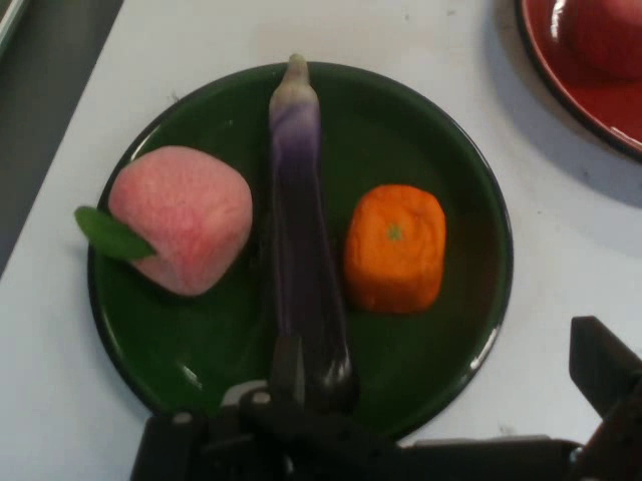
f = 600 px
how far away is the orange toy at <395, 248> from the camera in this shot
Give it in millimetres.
303 millimetres
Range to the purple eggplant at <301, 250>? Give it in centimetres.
32.0 centimetres
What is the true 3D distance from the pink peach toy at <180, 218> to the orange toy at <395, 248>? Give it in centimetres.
10.7 centimetres
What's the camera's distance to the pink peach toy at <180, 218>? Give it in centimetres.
29.3 centimetres
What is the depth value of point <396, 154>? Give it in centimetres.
36.7 centimetres
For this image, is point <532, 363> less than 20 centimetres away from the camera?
No
